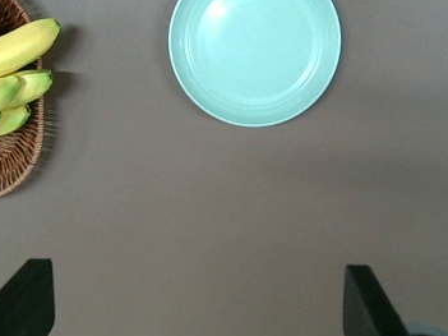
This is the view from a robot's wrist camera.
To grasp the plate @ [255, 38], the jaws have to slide right.
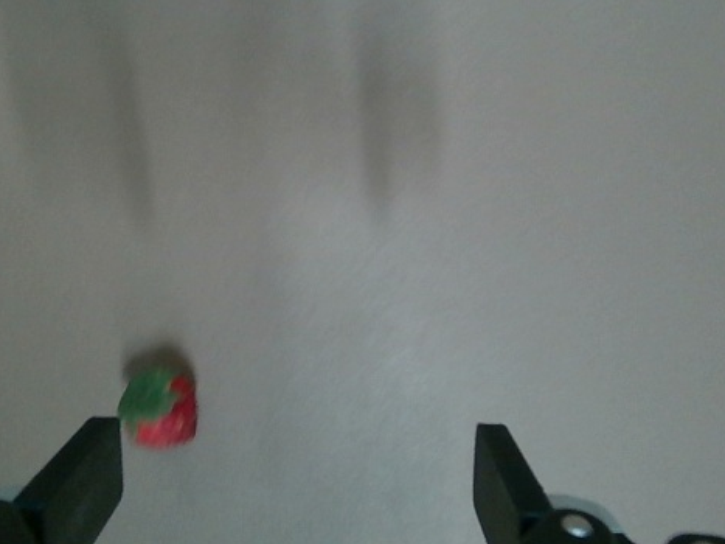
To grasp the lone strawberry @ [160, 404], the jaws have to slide left.
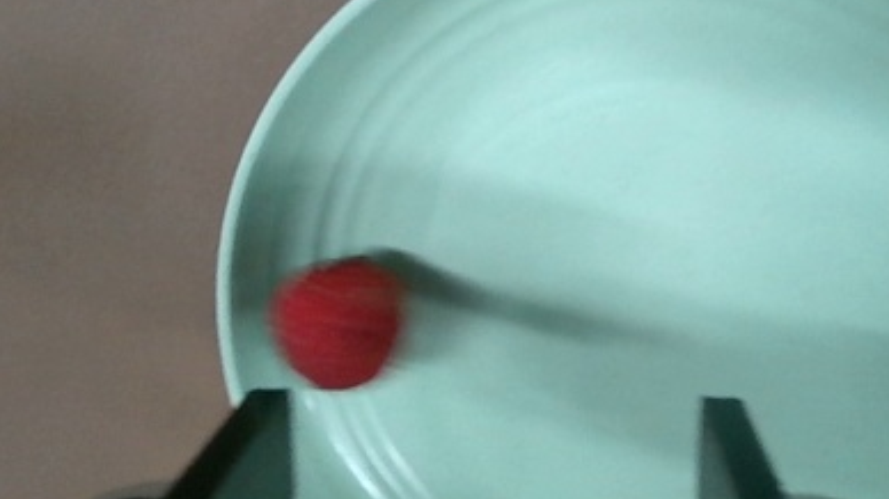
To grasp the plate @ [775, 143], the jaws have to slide right.
